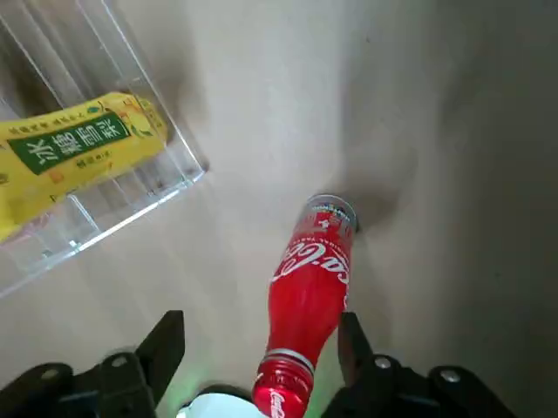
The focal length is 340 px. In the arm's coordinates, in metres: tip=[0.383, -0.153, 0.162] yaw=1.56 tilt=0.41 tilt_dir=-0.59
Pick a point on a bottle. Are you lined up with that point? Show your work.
Bottle: at (309, 279)
Going straight down, the gripper lands at: (318, 187)
Offset right in the picture ≈ 0.013 m (as if seen from straight overhead; perspective puts the point's pixel left of the landing spot)
Offset up in the picture ≈ -0.014 m
Picture right, in the arm's axes = (cos(yaw), sin(yaw)) = (cos(1.56), sin(1.56)) = (0.011, 1.000)
Picture up, in the arm's axes = (-sin(yaw), cos(yaw)) = (-1.000, 0.011)
Move = offset right · picture right + offset up · picture up = 0.013 · (0.011, 1.000) + (-0.014) · (-1.000, 0.011) = (0.014, 0.013) m
Goal = tip + move = (0.383, -0.153) + (0.014, 0.013) = (0.397, -0.140) m
Length of the move = √(0.014² + 0.013²) = 0.019 m
Lined up (within 0.02 m)? 0.019 < 0.02, so yes
